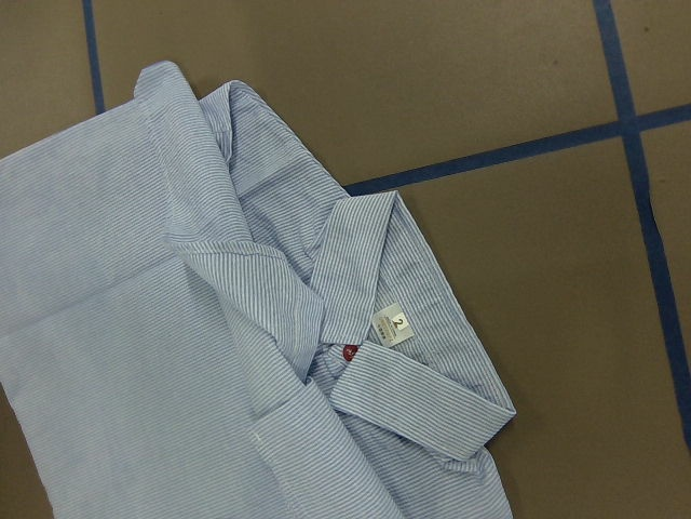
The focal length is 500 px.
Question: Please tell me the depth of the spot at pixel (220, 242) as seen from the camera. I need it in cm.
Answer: approx. 34.6cm

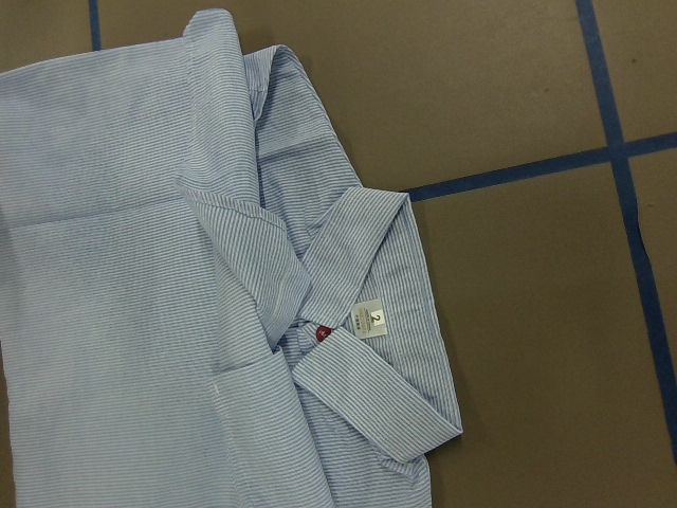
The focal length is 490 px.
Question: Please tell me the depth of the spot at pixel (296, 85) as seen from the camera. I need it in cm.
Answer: approx. 37.2cm

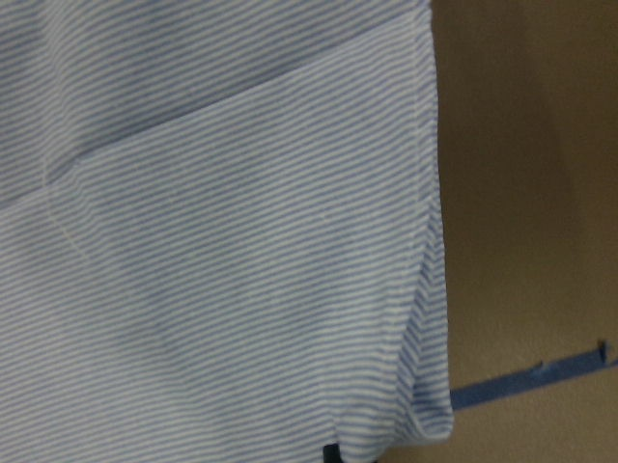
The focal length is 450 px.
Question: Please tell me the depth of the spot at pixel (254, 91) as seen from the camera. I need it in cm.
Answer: approx. 17.8cm

